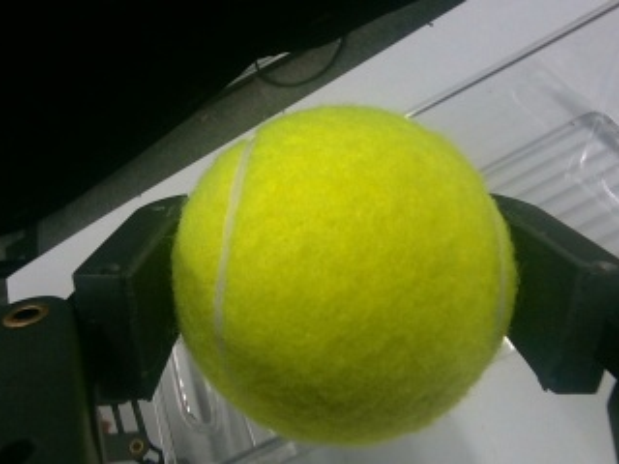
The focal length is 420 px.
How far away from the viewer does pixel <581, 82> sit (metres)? 0.251 m
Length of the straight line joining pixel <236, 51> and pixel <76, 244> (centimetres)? 93.3 cm
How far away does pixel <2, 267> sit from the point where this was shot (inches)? 45.4 in
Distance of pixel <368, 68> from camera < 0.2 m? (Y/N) N
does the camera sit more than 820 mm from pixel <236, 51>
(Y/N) Y
